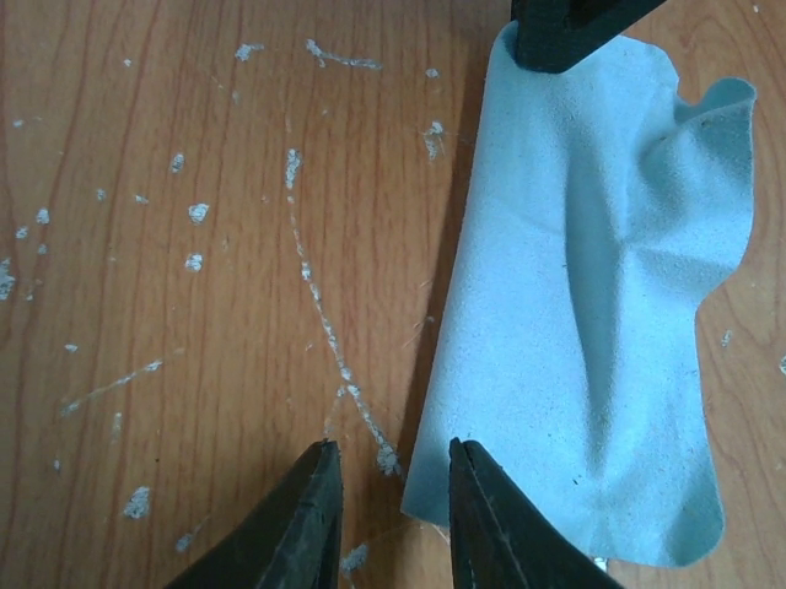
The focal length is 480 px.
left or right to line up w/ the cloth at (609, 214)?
Right.

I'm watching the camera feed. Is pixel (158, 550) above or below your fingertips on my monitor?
Below.

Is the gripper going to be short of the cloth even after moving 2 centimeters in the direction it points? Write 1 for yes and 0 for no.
1

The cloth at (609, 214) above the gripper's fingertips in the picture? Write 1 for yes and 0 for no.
1.

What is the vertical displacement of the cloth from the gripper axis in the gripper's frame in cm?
Up 4.0 centimeters.

